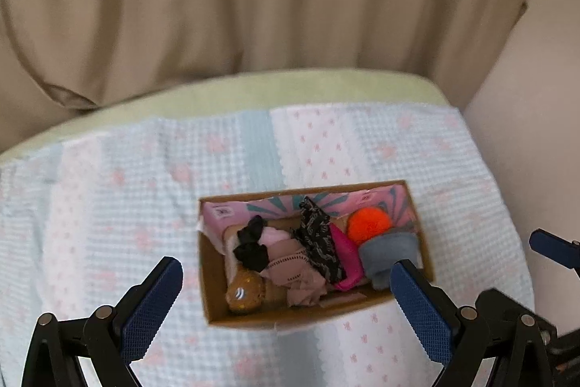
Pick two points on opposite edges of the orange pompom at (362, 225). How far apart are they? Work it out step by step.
True size: about 7.2 cm
Endpoints: (346, 234), (387, 213)
Apparent size = sqrt((387 - 346)^2 + (234 - 213)^2) = 46 px
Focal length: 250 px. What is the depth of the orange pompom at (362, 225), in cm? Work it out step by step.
Depth = focal length * true size / apparent size = 250 * 7.2 / 46 = 39.1 cm
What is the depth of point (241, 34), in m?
0.478
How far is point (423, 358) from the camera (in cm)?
30.5
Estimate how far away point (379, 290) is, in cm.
30.3
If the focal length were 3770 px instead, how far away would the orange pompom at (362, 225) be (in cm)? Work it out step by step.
Depth = focal length * true size / apparent size = 3770 * 7.2 / 46 = 590.1 cm
